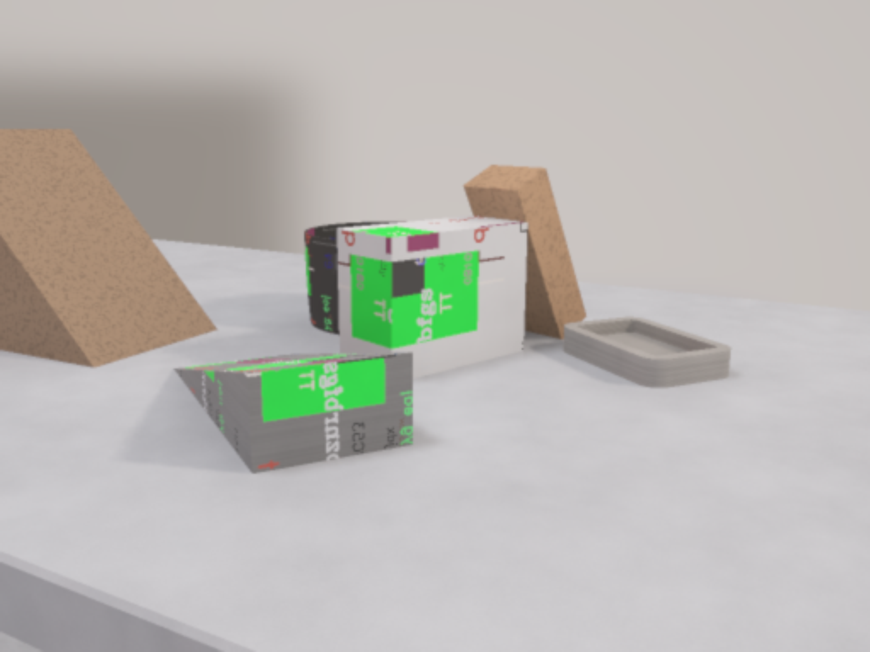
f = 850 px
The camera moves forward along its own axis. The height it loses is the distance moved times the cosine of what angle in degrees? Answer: 76
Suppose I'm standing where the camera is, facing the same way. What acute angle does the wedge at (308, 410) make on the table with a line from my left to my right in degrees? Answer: 63
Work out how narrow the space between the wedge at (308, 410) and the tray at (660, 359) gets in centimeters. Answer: 14.1
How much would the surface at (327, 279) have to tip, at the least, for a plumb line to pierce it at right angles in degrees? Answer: 88
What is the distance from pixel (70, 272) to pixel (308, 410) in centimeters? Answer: 23.9
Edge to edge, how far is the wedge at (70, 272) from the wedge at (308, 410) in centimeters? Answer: 3.8
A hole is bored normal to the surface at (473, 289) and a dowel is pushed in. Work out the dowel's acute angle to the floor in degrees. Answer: 0
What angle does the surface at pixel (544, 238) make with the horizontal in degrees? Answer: 90
